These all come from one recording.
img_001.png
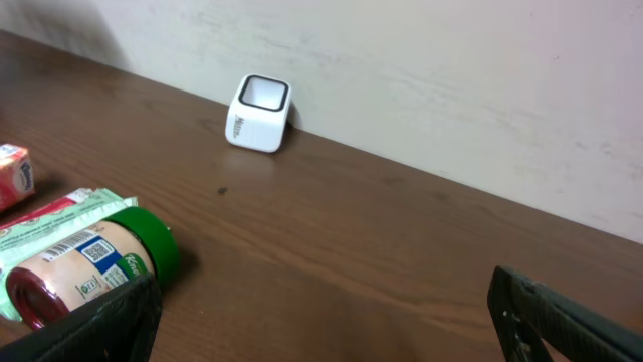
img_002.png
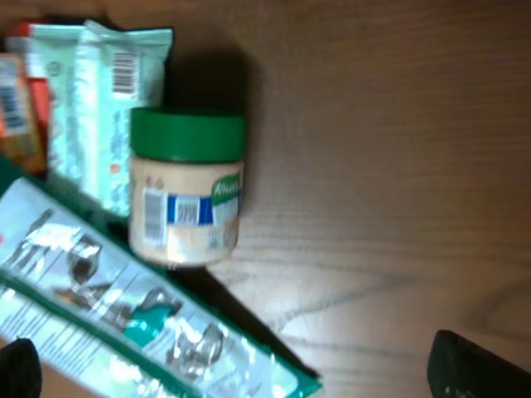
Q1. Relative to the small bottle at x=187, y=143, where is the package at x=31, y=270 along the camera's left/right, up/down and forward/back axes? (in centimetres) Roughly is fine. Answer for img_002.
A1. Left: 11 cm, down: 7 cm, forward: 6 cm.

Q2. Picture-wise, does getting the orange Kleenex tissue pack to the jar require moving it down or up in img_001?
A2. Down.

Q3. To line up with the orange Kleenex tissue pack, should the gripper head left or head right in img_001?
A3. Left.

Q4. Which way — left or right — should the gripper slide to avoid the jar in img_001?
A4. Right.

